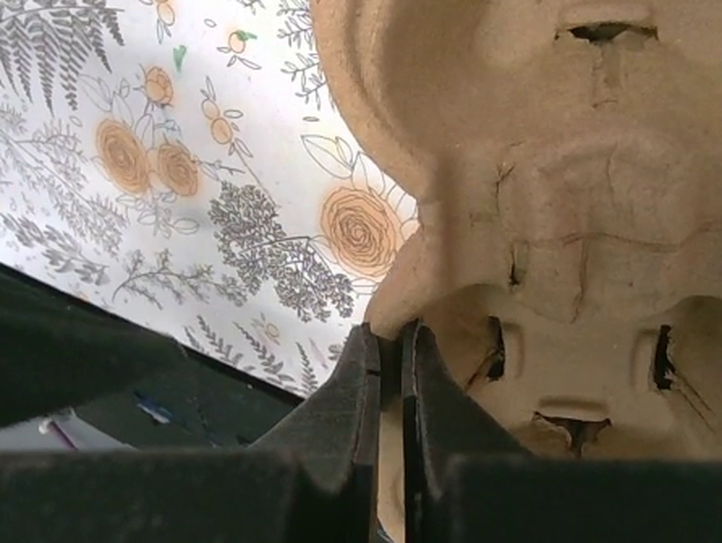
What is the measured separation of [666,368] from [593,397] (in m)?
0.020

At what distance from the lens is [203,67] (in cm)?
26.6

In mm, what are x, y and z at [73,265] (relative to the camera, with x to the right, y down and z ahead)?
(-182, -4, 416)

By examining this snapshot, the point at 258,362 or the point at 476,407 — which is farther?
the point at 258,362

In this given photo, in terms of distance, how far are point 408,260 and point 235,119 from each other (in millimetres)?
163

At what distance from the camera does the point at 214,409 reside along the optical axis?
0.402 meters

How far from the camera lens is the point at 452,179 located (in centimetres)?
12.0

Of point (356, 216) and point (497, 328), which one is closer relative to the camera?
point (497, 328)

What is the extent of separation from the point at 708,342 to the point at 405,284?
7.3cm

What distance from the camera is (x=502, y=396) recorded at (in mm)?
158

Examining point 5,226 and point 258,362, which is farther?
point 5,226

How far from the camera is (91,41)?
302 mm

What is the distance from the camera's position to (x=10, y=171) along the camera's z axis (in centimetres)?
40.8

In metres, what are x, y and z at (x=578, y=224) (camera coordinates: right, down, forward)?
(0.042, -0.009, 0.121)

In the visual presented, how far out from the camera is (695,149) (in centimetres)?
11.3

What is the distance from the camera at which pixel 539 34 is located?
132 millimetres

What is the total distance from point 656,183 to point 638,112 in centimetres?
1.4

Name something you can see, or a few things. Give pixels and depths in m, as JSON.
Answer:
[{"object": "carrier", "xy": [612, 156], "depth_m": 0.114}]
